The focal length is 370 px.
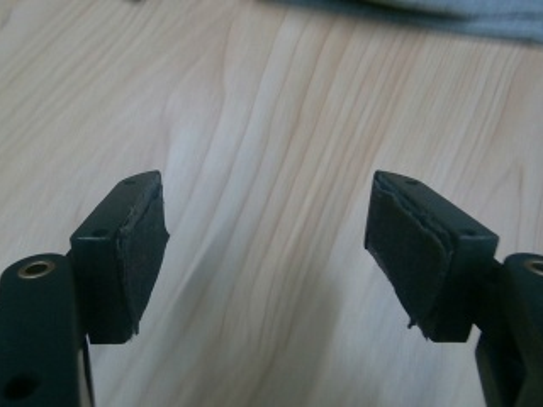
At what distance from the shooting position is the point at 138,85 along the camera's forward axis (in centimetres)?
15.4

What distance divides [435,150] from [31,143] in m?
0.159

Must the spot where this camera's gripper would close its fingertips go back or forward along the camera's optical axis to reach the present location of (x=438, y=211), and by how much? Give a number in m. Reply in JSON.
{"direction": "back", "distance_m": 0.029}

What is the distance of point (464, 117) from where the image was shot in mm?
158

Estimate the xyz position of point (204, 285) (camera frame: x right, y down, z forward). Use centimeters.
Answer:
(-2.2, 2.7, 11.9)

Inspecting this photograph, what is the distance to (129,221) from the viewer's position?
76 mm

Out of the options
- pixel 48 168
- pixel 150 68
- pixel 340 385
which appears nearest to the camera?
pixel 340 385

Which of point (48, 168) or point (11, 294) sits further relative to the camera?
point (48, 168)

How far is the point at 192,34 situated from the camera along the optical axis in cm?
16.9

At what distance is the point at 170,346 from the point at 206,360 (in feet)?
0.038

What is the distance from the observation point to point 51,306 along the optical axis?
0.058 metres

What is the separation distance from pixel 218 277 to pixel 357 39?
0.127 metres

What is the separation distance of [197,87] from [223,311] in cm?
9.4

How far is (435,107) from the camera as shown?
16.0cm

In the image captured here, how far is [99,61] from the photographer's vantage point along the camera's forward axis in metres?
0.158

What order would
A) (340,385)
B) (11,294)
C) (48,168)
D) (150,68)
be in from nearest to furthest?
(11,294), (340,385), (48,168), (150,68)

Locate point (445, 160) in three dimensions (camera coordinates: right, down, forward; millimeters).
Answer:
(67, -17, 148)

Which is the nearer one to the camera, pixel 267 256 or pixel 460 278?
pixel 460 278

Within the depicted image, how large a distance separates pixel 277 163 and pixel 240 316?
5.8 centimetres

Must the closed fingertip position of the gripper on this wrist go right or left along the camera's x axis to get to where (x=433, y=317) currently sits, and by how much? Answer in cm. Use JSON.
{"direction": "right", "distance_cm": 3.3}

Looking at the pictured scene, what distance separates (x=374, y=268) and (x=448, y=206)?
0.046 meters

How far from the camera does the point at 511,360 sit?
6.8 centimetres

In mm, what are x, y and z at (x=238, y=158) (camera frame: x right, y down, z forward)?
(-13, -17, 142)

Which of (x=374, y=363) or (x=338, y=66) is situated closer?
(x=374, y=363)

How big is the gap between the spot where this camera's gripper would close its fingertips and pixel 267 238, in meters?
0.019

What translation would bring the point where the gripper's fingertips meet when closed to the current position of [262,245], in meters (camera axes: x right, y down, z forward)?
(-0.004, 0.012, 0.015)

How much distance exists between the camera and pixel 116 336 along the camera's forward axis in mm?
75
